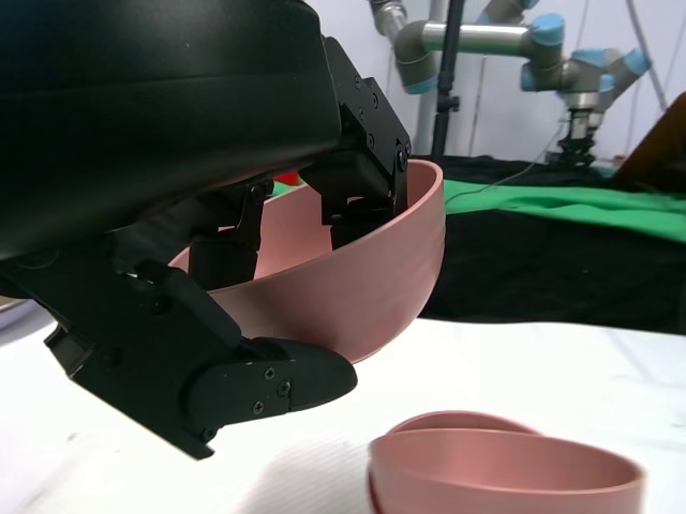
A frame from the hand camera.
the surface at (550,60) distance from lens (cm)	101.3
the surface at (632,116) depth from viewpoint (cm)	136.5
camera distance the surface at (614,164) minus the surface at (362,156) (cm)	115.1
